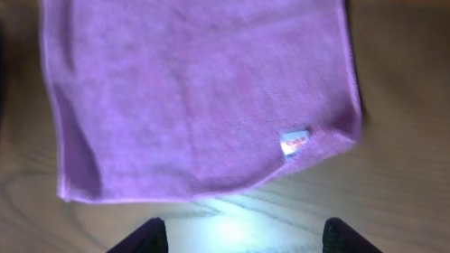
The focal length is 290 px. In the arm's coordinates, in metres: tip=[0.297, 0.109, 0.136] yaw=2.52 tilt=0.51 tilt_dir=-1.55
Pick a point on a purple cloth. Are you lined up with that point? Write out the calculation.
Purple cloth: at (199, 66)
Spot straight below the gripper: (300, 170)
Offset right in the image ≈ -0.089 m
Offset up in the image ≈ 0.089 m
Image right, in the arm's axes = (cos(yaw), sin(yaw)) = (cos(2.52), sin(2.52)) = (-0.813, 0.582)
Image up, in the arm's axes = (-sin(yaw), cos(yaw)) = (-0.582, -0.813)
Move = offset right × image right + offset up × image up = -0.089 × (-0.813, 0.582) + 0.089 × (-0.582, -0.813) = (0.021, -0.124) m
New position = tip + move = (0.297, 0.109) + (0.021, -0.124) = (0.318, -0.015) m
Distance to move = √(0.021² + (-0.124)²) = 0.126 m
Lined up (within 0.02 m)? 0.126 ≥ 0.02, so no
